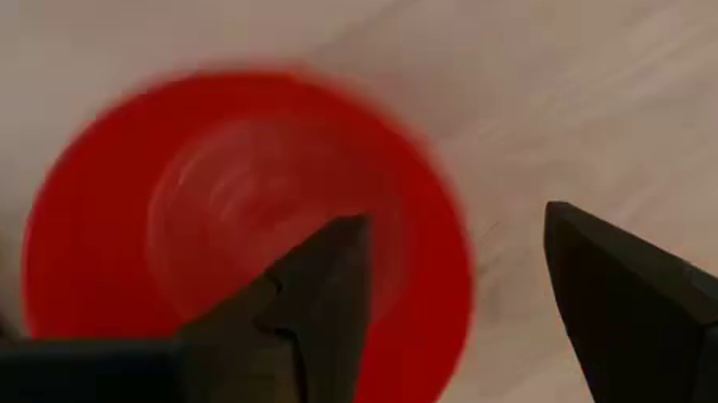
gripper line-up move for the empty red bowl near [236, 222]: Left 0.07 m, down 0.03 m.
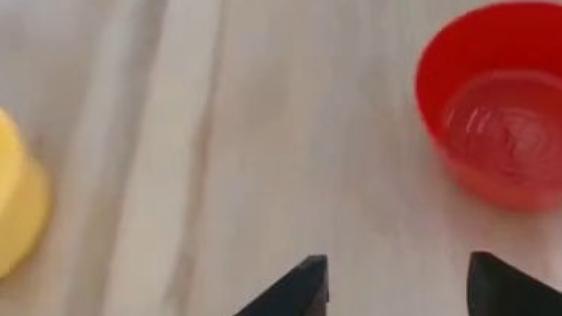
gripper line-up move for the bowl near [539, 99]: Right 0.10 m, up 0.00 m.
